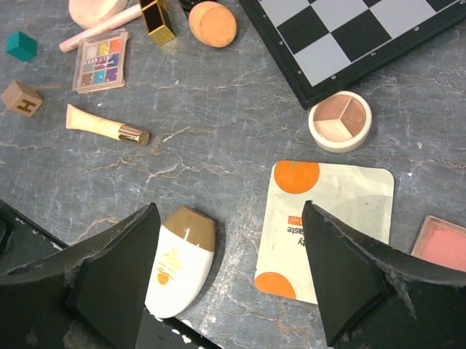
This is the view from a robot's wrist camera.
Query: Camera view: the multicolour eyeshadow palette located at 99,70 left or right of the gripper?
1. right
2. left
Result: 2
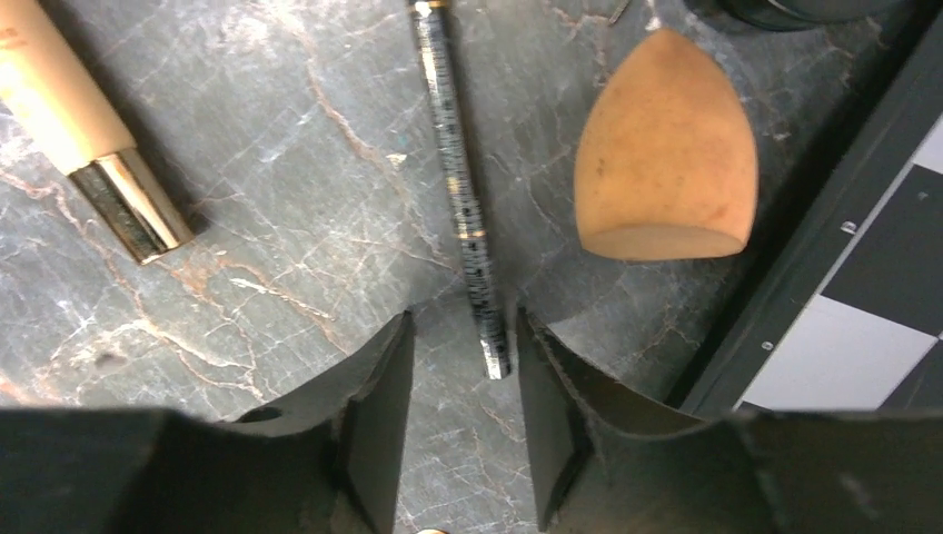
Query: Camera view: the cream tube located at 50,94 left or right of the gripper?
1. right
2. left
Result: 2
